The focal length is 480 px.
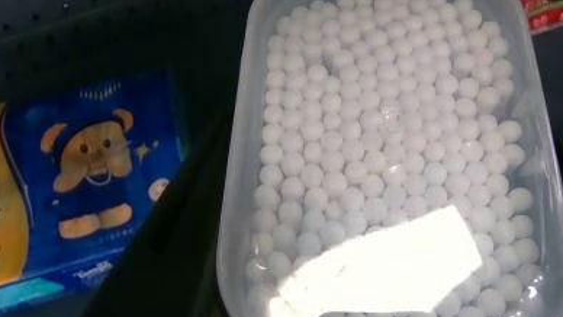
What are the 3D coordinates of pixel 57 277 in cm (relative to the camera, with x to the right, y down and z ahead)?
(-14.0, 7.4, 32.5)

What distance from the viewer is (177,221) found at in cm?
9.9

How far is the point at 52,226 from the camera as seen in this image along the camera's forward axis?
329 millimetres

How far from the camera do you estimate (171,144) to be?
0.350 m

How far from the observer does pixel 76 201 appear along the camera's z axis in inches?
13.18

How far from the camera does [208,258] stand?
3.63 inches

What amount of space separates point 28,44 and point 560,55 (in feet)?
1.618

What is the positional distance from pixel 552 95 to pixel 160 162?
336 mm

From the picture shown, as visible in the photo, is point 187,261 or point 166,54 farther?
point 166,54

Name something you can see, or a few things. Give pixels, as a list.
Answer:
- twin tub (388, 121)

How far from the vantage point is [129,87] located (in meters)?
0.380

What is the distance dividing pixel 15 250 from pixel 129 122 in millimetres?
107

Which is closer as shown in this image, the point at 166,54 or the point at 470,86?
the point at 470,86

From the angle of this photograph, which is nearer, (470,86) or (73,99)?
(470,86)

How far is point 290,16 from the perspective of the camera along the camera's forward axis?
4.78 inches

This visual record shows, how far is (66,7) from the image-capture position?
43.9 centimetres

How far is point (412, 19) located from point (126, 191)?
262 millimetres

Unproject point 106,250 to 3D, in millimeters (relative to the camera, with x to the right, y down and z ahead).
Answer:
(-108, 57, 318)
